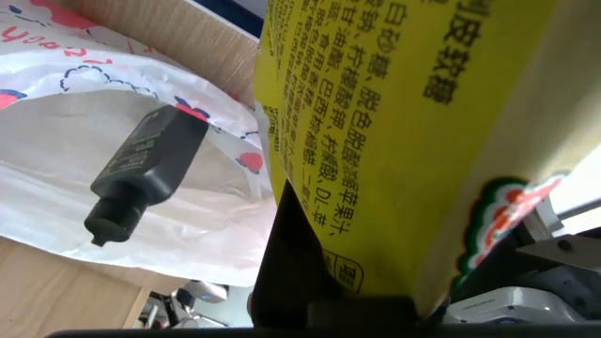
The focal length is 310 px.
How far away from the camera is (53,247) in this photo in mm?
289

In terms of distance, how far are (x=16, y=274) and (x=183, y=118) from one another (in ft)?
1.601

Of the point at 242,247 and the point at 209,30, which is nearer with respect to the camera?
the point at 209,30

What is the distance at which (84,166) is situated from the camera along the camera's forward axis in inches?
12.92

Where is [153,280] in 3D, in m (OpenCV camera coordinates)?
(-0.276, 0.215, 0.585)

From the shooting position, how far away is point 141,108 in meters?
0.300

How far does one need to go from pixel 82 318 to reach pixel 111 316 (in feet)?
0.151

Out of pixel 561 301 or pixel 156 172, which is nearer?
pixel 156 172

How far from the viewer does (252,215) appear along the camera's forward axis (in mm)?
353

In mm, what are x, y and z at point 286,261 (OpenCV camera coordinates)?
(-3, 26, 85)

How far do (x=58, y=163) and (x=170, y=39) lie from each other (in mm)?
184

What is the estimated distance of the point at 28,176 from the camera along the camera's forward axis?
29.4 centimetres

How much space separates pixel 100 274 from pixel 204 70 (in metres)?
0.524

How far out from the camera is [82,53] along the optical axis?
192 millimetres

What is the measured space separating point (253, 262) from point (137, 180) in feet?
0.515

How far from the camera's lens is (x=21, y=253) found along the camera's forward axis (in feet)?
1.724

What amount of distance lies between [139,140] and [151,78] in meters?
0.060

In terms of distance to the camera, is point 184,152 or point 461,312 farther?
point 461,312

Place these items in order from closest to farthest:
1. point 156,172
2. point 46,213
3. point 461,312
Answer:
point 156,172 < point 46,213 < point 461,312

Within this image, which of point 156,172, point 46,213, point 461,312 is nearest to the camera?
point 156,172

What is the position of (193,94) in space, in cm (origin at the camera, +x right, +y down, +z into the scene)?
(-7.8, -5.5, 23.0)

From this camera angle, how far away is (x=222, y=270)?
1.077 ft

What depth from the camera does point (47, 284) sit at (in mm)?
531
